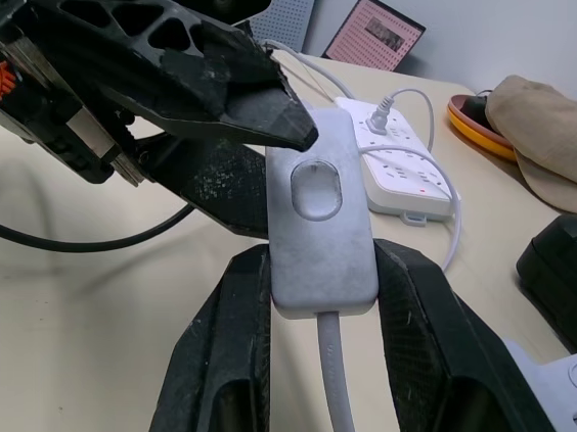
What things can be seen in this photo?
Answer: A gray block-shaped device with a cord, black gripper parts, a white power strip with cables, stacked bowls, a tan cap, a pink printed card and a black object are on or above a pale table.
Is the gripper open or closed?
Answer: The gripper is partly closed, with its fingers around a gray device.
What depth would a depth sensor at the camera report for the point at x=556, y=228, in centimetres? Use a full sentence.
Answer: Looking through the camera, the point at x=556, y=228 is about 30.3 cm away.
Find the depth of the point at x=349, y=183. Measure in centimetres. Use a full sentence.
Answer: Looking through the camera, the point at x=349, y=183 is about 9.7 cm away.
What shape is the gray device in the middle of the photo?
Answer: A rectangular block with rounded corners
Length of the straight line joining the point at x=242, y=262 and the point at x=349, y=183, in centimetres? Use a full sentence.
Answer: The straight-line distance between the point at x=242, y=262 and the point at x=349, y=183 is 3.2 cm.
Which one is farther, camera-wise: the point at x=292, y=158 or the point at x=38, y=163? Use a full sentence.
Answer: Comparing the point at x=38, y=163 and the point at x=292, y=158, the more distant object is the point at x=38, y=163.
